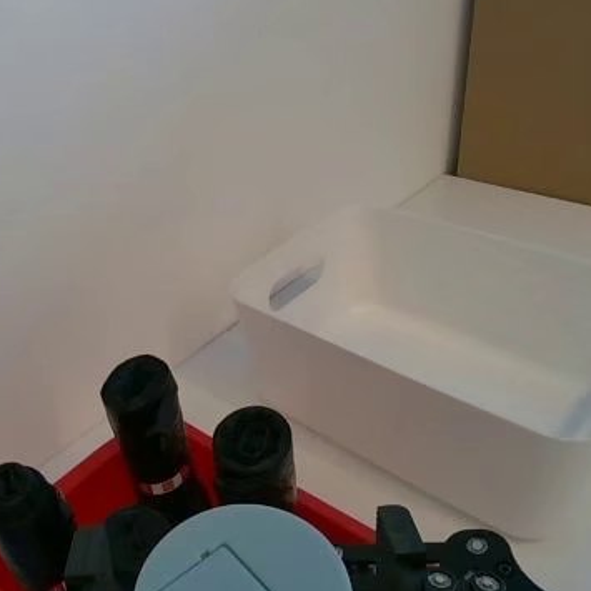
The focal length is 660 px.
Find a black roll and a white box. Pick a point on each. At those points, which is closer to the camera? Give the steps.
Black roll: at (252, 438), depth ≈ 33.6 cm
White box: at (476, 363), depth ≈ 58.8 cm
Depths: 33.6 < 58.8
Closer to the camera: black roll
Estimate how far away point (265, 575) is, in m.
0.16
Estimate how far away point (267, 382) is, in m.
0.55
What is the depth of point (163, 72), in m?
0.50
